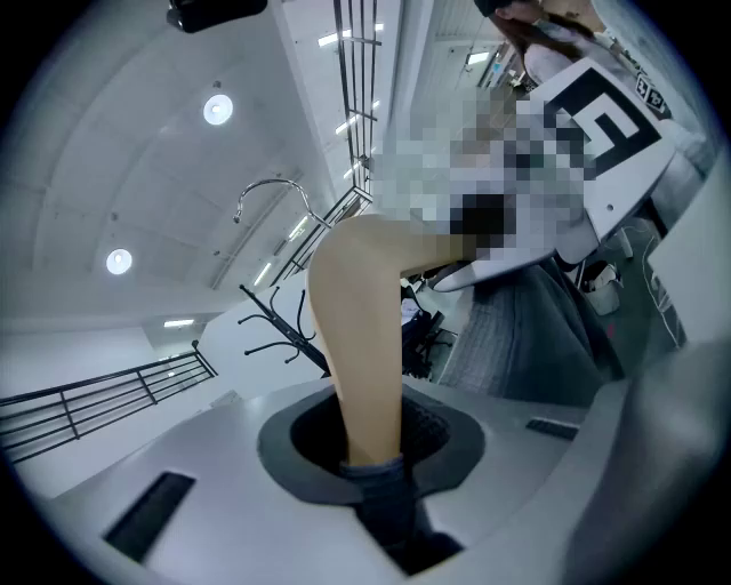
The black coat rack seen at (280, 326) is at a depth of 30 inches.
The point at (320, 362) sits 29 inches from the camera.
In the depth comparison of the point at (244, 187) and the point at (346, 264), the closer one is the point at (346, 264).
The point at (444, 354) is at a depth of 91 inches.
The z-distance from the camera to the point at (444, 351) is 92 inches.
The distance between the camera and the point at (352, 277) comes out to 4 inches.
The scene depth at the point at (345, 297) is 3 inches.
